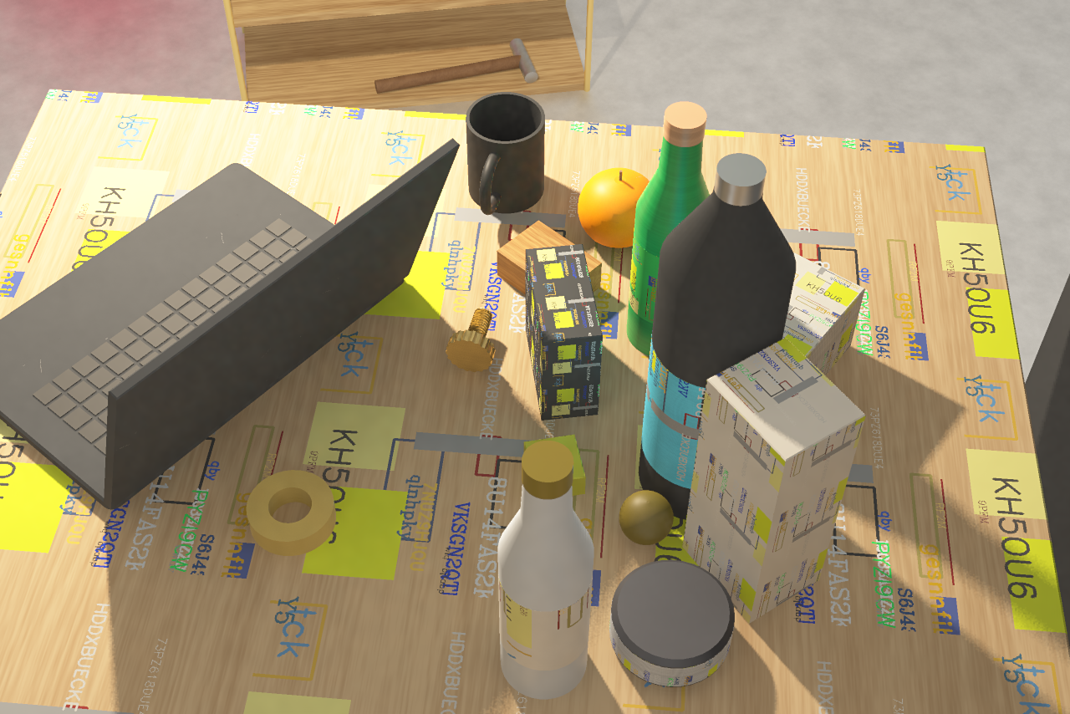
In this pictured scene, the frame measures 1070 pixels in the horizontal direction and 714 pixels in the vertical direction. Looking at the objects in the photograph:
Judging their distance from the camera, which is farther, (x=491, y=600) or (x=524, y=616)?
(x=491, y=600)

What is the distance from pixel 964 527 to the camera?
108.9 centimetres

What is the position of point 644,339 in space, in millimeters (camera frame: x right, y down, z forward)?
(88, -14, 1187)

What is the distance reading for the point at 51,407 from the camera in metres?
1.142

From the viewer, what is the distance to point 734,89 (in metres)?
2.865

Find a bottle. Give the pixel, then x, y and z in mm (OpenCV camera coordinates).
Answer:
(545, 579), at (6, 135, 887)

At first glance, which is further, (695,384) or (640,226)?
(640,226)

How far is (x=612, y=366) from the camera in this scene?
119.0 centimetres

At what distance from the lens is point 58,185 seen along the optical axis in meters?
1.327

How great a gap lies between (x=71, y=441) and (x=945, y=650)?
66.5cm

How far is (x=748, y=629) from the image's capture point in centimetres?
103.2

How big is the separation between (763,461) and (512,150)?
446mm

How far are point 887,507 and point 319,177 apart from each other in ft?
1.926

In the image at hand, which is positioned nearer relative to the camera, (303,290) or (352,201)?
(303,290)

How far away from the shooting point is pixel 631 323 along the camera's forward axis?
119.1cm

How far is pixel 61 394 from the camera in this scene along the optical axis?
1153mm

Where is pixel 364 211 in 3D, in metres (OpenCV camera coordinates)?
(-0.120, -0.102, 1.028)

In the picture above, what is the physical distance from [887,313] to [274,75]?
1.889m
